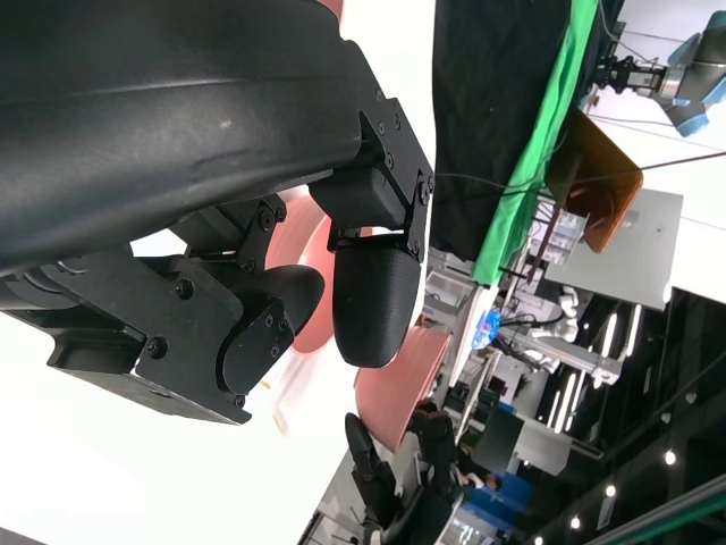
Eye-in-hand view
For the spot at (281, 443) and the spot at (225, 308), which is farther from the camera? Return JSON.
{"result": "spot at (281, 443)"}

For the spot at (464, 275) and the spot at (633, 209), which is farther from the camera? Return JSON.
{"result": "spot at (633, 209)"}

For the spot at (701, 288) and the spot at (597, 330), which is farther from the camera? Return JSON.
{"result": "spot at (597, 330)"}

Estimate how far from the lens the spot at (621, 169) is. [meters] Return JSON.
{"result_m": 1.06}

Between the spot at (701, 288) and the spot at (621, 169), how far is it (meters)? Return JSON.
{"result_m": 1.51}

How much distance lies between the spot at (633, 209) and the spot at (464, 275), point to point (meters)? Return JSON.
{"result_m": 0.76}

